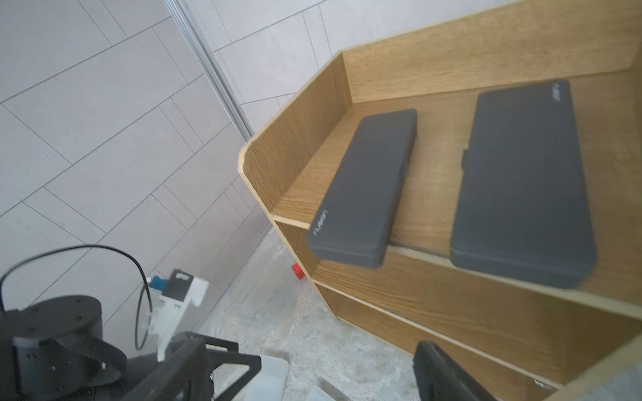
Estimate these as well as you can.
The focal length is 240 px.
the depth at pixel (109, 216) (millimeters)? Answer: 522 millimeters.
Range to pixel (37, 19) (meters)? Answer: 0.424 meters.
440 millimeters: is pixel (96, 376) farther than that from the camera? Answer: No.
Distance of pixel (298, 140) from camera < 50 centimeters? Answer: Yes.
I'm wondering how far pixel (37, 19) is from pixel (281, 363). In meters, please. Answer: 0.774 meters.
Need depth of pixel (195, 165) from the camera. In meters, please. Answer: 0.676 meters.
